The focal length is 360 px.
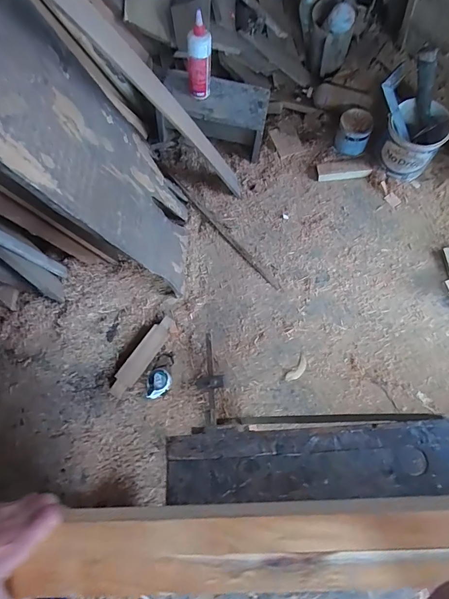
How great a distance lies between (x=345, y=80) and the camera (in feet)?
4.385

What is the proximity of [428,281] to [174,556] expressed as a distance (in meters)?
1.053

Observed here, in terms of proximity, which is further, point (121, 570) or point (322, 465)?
point (322, 465)

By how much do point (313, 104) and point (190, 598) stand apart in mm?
1482

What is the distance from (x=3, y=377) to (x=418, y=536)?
3.556 feet

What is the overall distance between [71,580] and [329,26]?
152.3 centimetres

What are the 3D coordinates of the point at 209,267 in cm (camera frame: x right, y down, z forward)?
(-4.8, -10.3, 117.5)

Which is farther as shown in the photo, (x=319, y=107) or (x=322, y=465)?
(x=319, y=107)

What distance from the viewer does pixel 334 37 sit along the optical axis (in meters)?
1.186

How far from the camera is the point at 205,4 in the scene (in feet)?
4.289

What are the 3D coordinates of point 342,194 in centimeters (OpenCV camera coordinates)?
(41.4, -36.7, 124.6)

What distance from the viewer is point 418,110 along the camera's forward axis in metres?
1.119

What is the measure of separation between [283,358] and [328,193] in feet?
2.007

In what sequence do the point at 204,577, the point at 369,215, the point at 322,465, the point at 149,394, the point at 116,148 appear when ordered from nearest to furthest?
the point at 204,577 → the point at 322,465 → the point at 116,148 → the point at 149,394 → the point at 369,215

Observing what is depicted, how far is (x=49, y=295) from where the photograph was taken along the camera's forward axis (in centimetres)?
109.8

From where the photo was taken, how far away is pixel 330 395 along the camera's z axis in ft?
3.298

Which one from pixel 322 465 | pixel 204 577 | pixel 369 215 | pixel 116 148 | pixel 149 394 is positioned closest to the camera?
pixel 204 577

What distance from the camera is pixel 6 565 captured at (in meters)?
0.358

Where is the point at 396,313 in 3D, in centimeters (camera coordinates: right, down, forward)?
(52.0, 4.1, 108.1)

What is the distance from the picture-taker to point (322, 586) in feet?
1.189

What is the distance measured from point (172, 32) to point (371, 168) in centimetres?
97.9

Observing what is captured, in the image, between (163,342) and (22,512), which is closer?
(22,512)

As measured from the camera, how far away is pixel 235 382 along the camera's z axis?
1026mm
